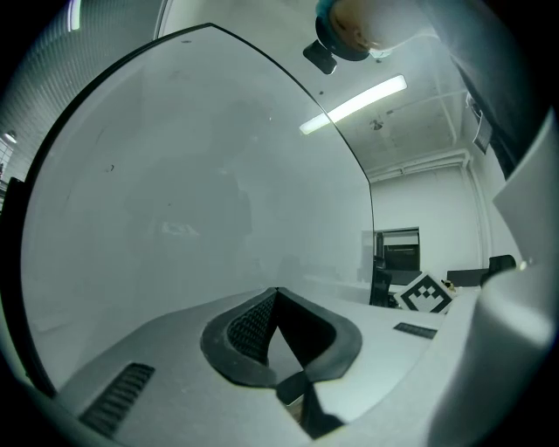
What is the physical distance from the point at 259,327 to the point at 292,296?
3.3 centimetres

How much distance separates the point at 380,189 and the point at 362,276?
149.18 inches

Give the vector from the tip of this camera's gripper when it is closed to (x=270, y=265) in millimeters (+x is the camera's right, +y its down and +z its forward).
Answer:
(-21, 4, 61)

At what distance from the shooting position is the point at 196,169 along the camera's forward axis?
12.2 centimetres

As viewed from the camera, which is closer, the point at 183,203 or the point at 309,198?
the point at 183,203

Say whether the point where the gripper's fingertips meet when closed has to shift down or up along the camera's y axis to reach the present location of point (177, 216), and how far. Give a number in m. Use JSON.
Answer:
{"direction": "up", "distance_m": 0.060}

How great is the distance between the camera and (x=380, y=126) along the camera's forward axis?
1.861 metres

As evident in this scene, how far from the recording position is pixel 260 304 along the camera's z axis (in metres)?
0.084

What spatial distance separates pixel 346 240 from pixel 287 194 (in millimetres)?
255

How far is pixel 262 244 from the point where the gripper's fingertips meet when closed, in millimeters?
70

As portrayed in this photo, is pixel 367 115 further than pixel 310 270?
Yes

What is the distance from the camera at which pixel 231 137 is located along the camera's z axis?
0.504 feet

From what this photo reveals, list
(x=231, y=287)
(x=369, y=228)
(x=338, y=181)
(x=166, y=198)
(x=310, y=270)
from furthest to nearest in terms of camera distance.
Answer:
(x=369, y=228) → (x=338, y=181) → (x=310, y=270) → (x=231, y=287) → (x=166, y=198)

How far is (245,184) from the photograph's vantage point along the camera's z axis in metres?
0.162

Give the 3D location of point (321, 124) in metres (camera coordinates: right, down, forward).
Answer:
(0.143, -0.337, 0.375)

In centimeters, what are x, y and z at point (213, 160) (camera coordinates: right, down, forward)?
(-7.7, -7.4, 13.5)

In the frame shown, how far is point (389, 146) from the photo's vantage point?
7.073 ft

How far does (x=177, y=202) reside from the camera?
10.7cm

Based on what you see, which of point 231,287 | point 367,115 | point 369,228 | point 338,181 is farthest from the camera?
point 367,115

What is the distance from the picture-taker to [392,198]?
2.805 metres

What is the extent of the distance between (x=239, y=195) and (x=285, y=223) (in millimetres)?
80

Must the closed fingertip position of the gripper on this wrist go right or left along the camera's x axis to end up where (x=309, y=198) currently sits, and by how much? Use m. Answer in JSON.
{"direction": "right", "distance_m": 0.051}

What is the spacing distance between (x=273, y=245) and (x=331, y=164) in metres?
0.318

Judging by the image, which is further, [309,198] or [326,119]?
[326,119]

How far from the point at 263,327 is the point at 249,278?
0.234 feet

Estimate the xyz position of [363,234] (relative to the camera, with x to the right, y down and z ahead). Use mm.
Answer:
(366, 49, 518)

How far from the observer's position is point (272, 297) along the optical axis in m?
0.096
